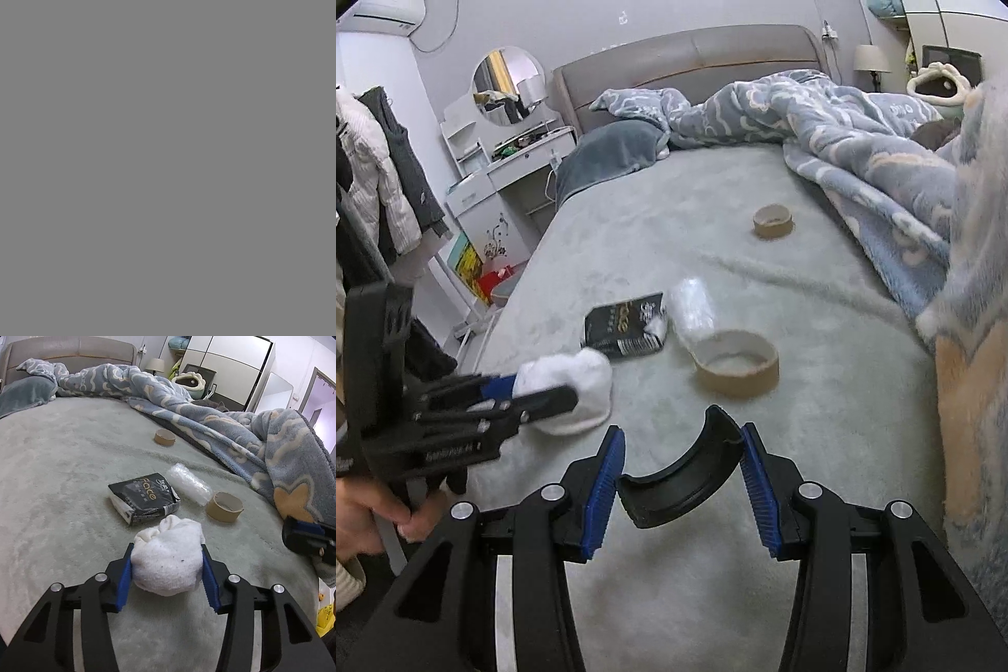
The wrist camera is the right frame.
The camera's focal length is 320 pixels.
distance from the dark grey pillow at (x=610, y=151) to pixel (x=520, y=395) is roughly 0.98 metres
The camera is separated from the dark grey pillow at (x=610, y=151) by 0.90 metres.
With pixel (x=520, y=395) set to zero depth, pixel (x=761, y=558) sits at -0.05 metres.
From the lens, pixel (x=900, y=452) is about 0.13 metres away.
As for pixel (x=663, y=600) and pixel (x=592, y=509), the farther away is pixel (x=663, y=600).
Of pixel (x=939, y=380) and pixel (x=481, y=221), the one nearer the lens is pixel (x=939, y=380).
